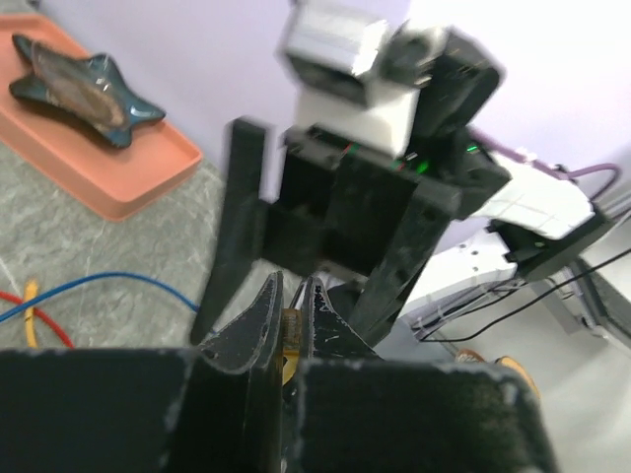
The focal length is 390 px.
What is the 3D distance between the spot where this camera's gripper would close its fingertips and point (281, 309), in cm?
4.1

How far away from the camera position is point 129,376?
0.107 feet

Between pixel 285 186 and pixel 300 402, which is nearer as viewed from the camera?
pixel 300 402

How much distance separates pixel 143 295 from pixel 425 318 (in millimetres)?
603

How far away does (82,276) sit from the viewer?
0.450 metres

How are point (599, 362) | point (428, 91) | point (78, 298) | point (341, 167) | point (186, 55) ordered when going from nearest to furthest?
point (341, 167) < point (428, 91) < point (78, 298) < point (186, 55) < point (599, 362)

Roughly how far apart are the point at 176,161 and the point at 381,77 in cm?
56.9

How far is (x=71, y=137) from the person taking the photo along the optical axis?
54.0 cm

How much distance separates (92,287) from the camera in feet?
1.477

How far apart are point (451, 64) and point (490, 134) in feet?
1.725

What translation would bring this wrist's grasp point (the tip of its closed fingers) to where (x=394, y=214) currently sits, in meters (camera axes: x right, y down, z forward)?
(0.047, -0.030, 0.048)

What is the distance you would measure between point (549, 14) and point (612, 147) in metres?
0.248

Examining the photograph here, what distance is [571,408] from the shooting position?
100.2cm

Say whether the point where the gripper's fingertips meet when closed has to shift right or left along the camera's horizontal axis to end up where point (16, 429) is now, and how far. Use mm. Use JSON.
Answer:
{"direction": "left", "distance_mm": 18}

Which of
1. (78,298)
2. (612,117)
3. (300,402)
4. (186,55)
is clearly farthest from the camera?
(186,55)

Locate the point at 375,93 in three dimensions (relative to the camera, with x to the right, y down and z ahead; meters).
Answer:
(0.027, -0.066, 0.173)

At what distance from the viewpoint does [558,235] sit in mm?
436

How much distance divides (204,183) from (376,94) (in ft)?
1.891

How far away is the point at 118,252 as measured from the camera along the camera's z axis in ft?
1.642

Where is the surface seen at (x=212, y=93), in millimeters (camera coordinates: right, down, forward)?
(-194, -279, 734)

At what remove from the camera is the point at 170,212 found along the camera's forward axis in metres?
0.603

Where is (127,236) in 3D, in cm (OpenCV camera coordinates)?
(-25.5, -0.3, 52.4)

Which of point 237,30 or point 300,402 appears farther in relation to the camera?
point 237,30

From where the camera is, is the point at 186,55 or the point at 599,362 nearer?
the point at 186,55

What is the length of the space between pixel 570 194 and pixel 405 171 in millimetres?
316

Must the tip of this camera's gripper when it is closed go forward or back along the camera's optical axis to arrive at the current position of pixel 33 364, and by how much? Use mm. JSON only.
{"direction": "back", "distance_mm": 116}

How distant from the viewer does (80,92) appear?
0.551m
